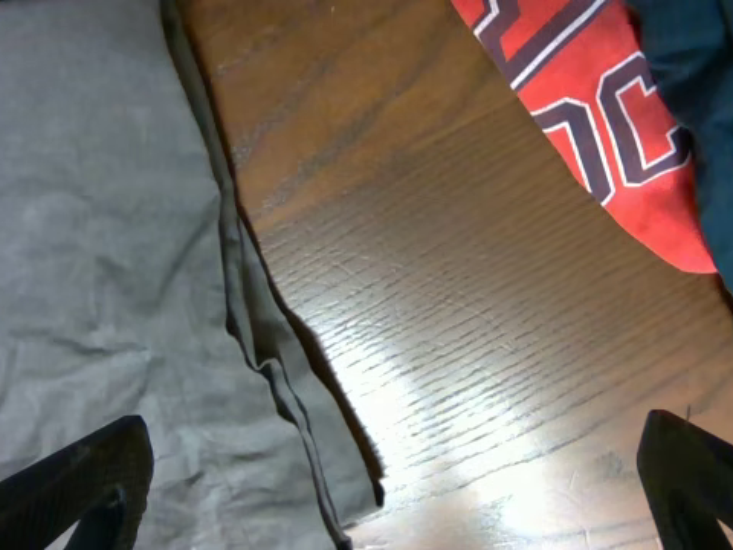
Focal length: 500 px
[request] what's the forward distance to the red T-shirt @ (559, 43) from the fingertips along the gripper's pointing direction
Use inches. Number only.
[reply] 4.9
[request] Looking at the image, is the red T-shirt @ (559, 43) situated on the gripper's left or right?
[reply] right
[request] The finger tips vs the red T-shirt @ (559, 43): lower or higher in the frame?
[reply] lower
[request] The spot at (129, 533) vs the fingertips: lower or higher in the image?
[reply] lower
